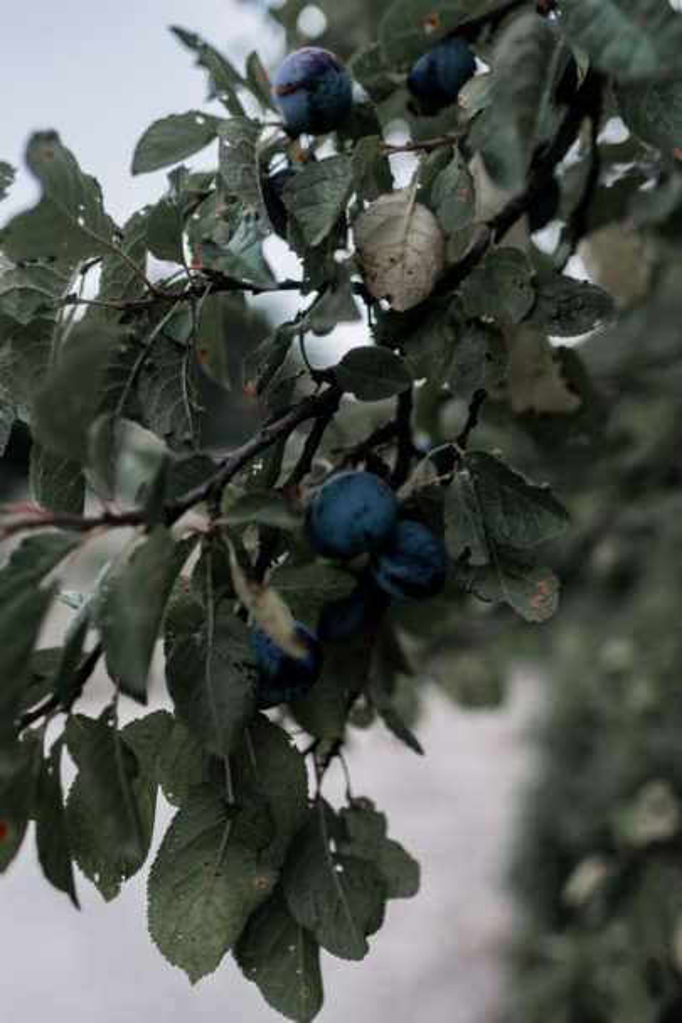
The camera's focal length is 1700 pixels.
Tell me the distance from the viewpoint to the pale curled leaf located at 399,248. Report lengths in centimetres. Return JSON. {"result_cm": 53.3}
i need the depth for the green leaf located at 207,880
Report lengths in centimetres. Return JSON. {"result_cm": 51.6}
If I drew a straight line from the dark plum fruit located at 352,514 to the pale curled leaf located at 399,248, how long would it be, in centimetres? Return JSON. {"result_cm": 8.5}
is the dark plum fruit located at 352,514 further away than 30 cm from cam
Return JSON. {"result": true}
